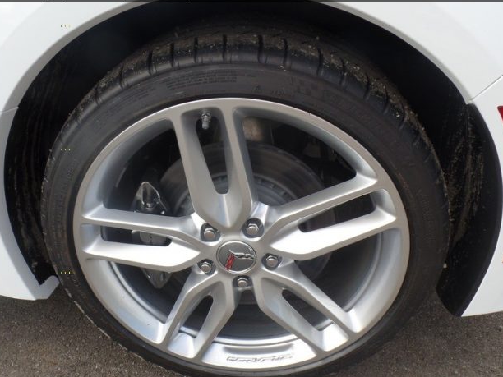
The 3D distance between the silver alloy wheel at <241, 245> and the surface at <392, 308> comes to 28.9 centimetres.
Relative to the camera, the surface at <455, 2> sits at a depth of 100.3 centimetres.
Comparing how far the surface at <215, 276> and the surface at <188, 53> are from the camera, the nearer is the surface at <188, 53>.
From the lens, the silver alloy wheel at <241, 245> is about 123.9 centimetres away.
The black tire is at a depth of 109.4 centimetres.
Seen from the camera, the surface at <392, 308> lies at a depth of 126.5 centimetres.
